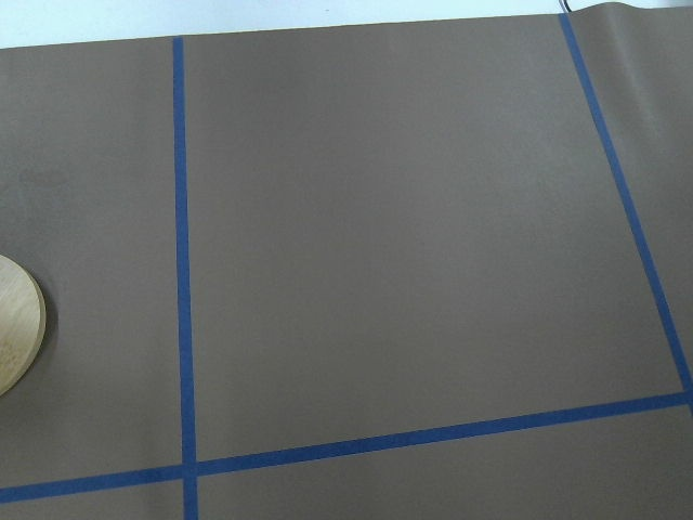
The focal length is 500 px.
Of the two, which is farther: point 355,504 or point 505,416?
point 505,416

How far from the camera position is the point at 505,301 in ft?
1.419

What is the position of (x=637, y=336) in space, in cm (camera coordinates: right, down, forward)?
(24.7, 6.3, 42.8)

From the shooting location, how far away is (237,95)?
0.488 m

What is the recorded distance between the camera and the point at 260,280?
0.428 m

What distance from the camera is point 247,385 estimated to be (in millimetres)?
399

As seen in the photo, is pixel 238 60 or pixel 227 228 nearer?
pixel 227 228

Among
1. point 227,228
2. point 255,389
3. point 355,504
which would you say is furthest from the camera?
point 227,228

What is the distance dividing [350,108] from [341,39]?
84 millimetres

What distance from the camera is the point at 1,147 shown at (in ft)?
1.500

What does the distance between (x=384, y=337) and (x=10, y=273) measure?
309 millimetres

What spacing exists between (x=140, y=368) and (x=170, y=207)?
141 mm

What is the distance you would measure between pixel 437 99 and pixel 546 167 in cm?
12.4

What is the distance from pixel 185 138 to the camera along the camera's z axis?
47.0cm

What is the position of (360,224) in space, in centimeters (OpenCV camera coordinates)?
(1.2, -3.4, 45.0)

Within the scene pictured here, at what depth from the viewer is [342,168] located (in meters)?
0.468

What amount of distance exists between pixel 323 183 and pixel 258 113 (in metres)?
0.097

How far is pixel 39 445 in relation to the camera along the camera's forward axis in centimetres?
37.6

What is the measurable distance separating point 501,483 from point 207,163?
367mm

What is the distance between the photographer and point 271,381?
401 mm

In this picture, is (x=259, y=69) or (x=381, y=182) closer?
(x=381, y=182)

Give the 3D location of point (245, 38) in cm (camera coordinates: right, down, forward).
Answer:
(-10.3, -22.8, 51.1)

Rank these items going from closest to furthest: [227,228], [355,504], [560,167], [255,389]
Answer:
[355,504], [255,389], [227,228], [560,167]
